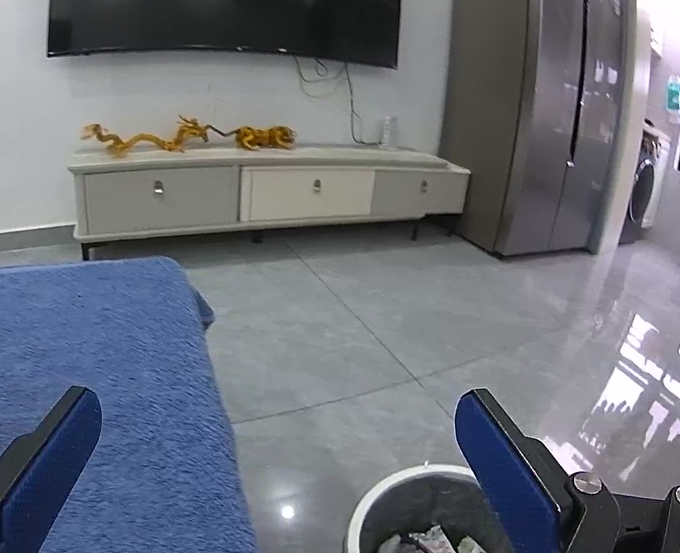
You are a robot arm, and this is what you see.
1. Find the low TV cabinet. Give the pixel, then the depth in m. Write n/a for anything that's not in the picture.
(271, 195), 1.61 m
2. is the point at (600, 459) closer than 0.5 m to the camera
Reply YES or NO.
NO.
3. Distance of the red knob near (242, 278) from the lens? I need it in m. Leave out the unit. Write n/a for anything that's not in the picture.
n/a
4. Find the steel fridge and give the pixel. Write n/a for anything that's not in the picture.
(542, 94)
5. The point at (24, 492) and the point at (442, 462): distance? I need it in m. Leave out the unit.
0.90
